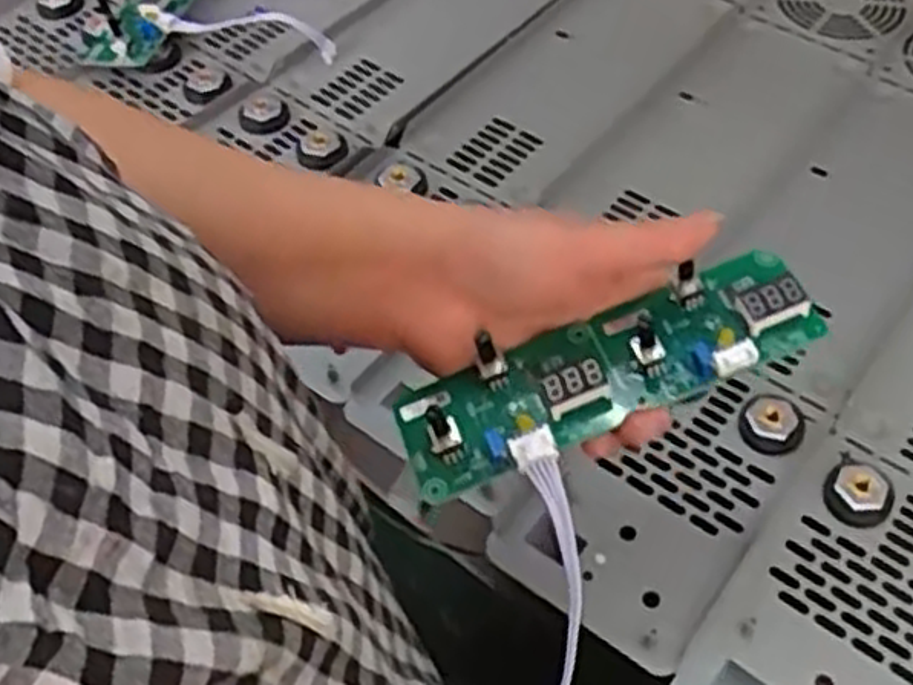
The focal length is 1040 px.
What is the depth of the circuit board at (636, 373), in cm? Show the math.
Edges: (402, 445), (797, 278)
True size: about 15.5 cm
Size in the image = sqrt((797 - 402)^2 + (445 - 278)^2) = 429 px
Distance = focal length * true size / size in the image = 1040 * 15.5 / 429 = 37.6 cm
